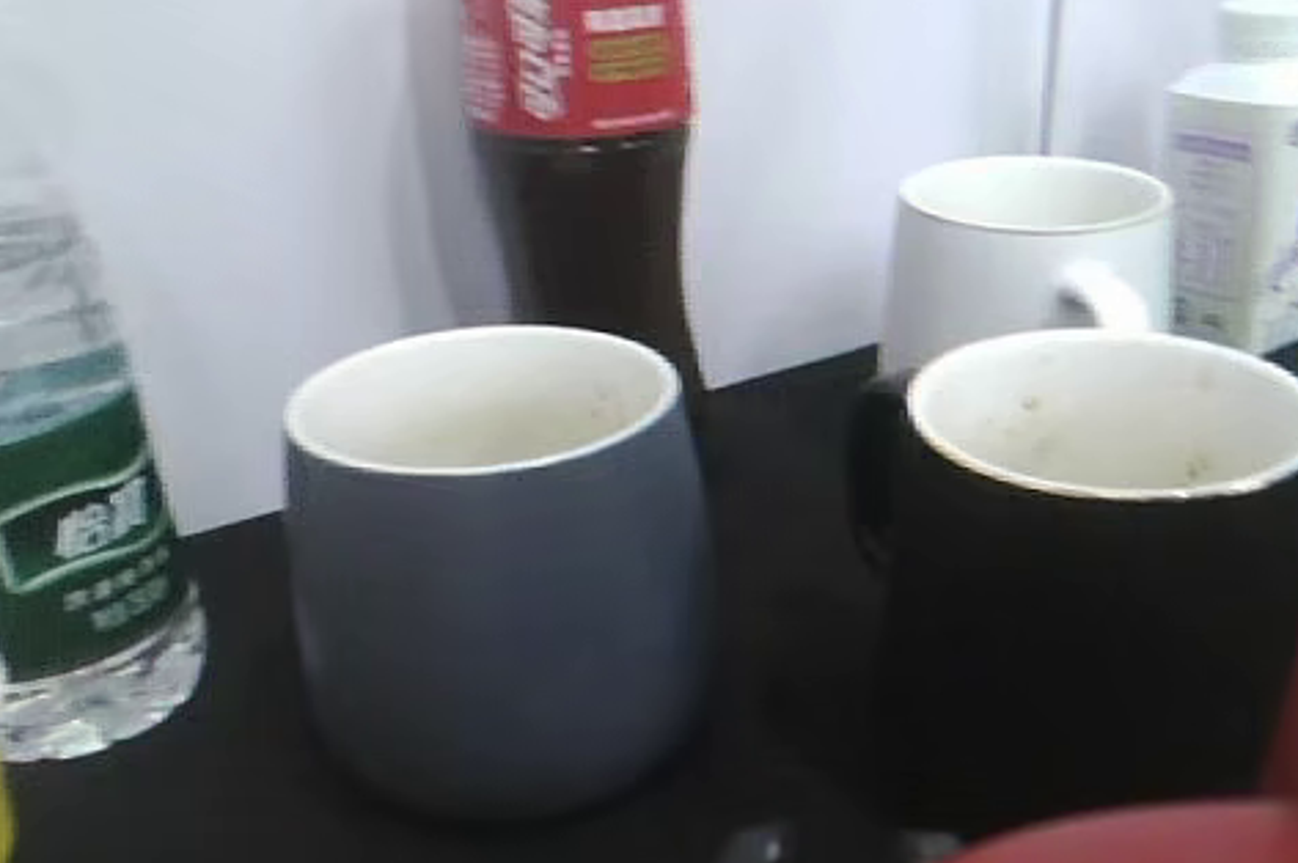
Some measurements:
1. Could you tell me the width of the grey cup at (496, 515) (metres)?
roughly 0.08 metres
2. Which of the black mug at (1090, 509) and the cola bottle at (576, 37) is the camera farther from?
the cola bottle
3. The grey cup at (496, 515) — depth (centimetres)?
roughly 24 centimetres
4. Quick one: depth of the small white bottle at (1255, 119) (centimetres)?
roughly 48 centimetres
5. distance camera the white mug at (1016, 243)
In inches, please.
roughly 14 inches
